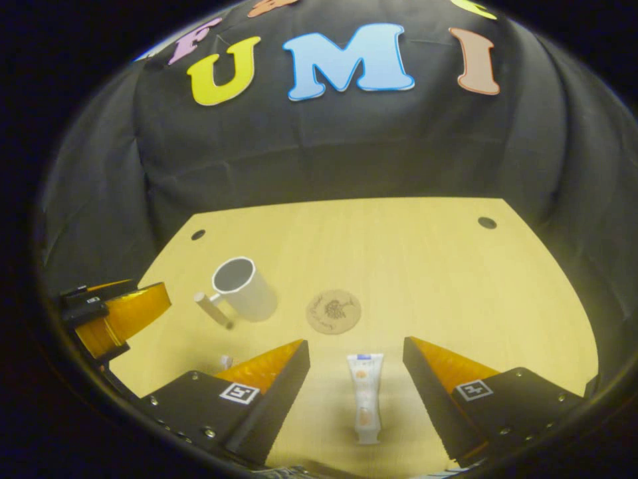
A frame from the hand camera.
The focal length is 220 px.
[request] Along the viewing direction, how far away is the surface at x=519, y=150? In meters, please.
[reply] 0.383 meters
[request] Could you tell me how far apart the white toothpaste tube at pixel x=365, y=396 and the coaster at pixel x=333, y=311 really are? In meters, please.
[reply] 0.170 meters
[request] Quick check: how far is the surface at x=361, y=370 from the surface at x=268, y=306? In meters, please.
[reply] 0.189 meters
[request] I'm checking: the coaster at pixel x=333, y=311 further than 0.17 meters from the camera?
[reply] yes
